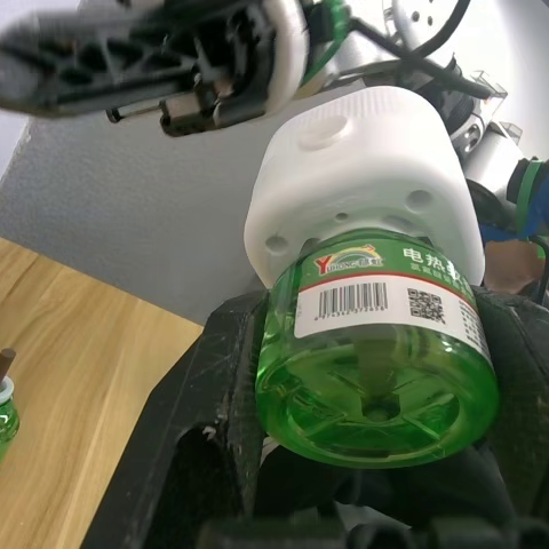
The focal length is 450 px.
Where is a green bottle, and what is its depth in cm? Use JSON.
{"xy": [374, 376], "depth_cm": 7.1}
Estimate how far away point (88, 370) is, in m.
0.36
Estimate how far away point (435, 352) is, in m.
0.07
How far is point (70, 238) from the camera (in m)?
0.68
